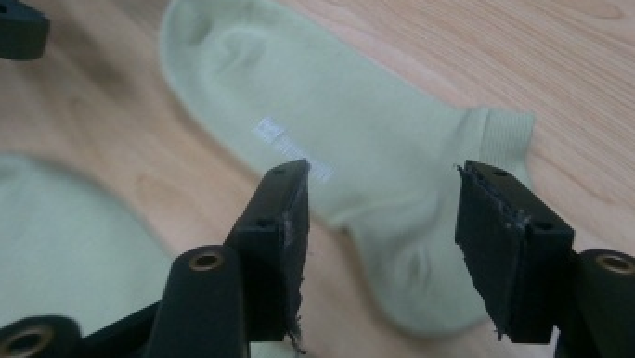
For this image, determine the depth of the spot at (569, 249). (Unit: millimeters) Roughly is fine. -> 68
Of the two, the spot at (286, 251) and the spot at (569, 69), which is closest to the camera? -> spot at (286, 251)
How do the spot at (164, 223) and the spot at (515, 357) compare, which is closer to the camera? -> spot at (515, 357)
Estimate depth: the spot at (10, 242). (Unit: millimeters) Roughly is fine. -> 167
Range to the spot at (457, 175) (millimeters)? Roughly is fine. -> 165
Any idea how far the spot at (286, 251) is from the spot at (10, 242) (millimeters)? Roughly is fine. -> 146
